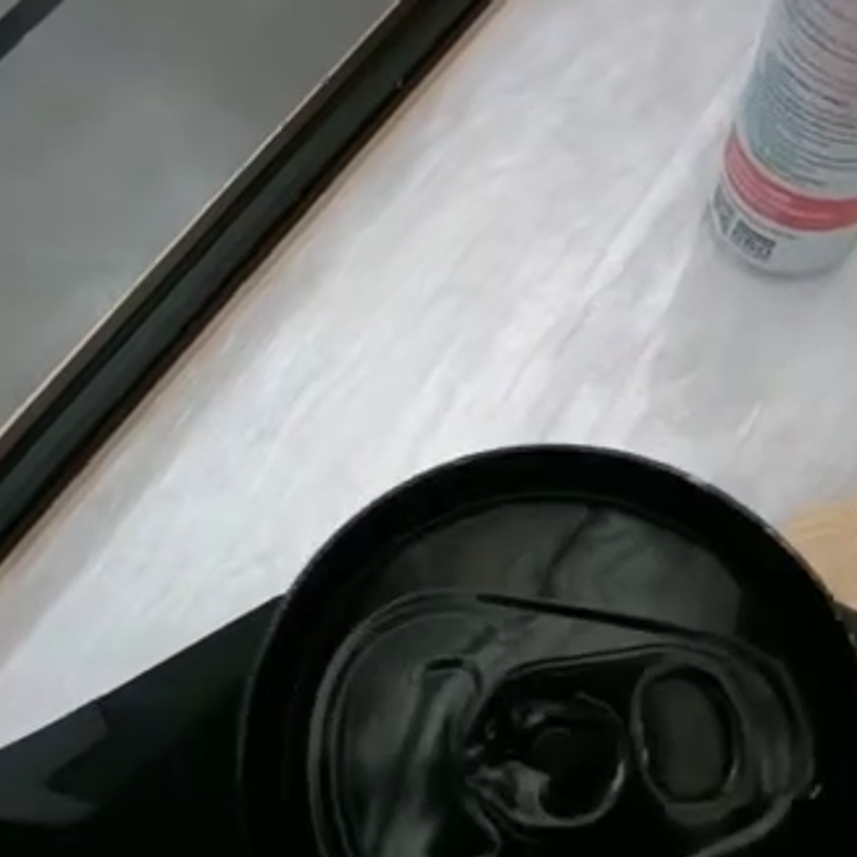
I want to know how far the slim can at [563, 697] is from the camera. In centimetres, please. -> roughly 6.9 centimetres
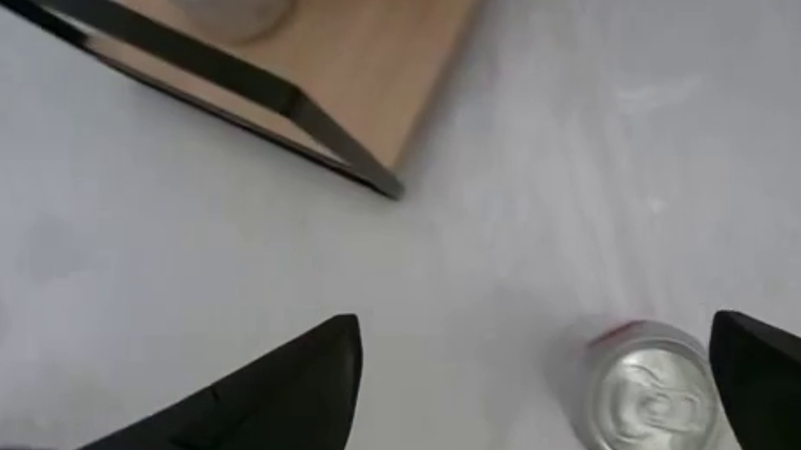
I want to know how far the lone can at [654, 398] is from the camera. In centimetres, please. -> roughly 22.1 centimetres
